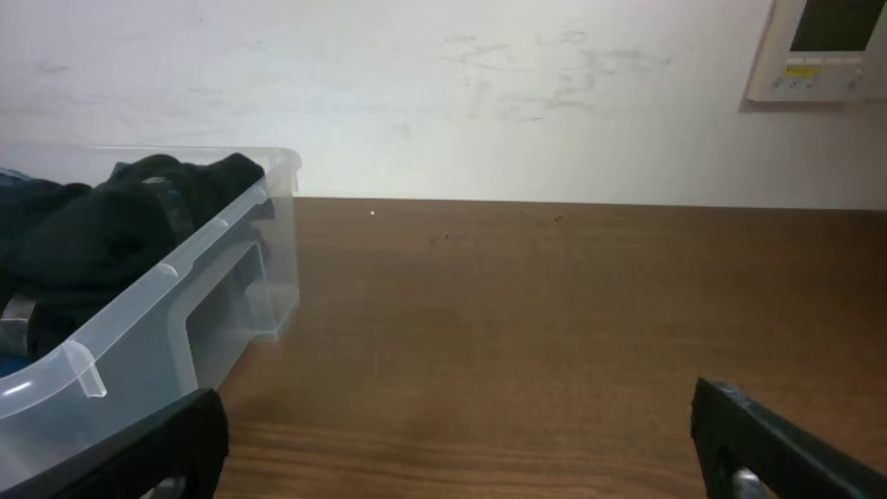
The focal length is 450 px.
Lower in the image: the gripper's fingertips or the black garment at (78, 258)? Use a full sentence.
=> In the image, the gripper's fingertips appear lower than the black garment at (78, 258).
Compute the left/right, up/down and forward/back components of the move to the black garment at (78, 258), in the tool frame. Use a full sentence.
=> The gripper should go 0.182 m left, 0.026 m down and 0.127 m forward.
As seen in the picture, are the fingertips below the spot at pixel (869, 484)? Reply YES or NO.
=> NO.
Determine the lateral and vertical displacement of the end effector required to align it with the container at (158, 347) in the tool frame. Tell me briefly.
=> Go 0.143 m left and 0.069 m down.
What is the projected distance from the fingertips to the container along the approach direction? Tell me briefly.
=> The container: 0.112 m.
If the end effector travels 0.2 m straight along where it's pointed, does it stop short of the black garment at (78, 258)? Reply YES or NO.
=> NO
